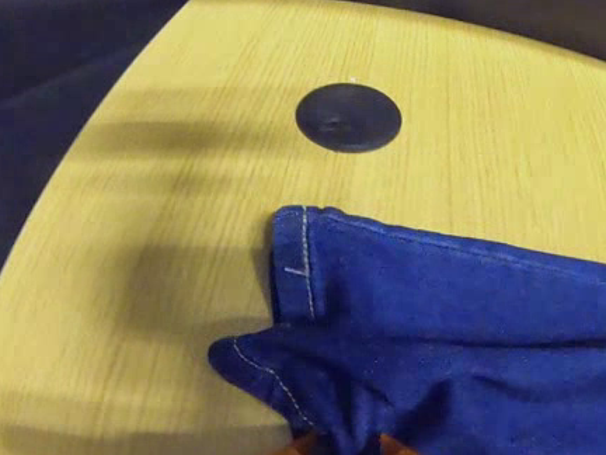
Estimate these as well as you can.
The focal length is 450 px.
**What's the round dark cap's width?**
5.7 centimeters

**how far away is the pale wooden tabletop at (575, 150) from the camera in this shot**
23.4 centimeters

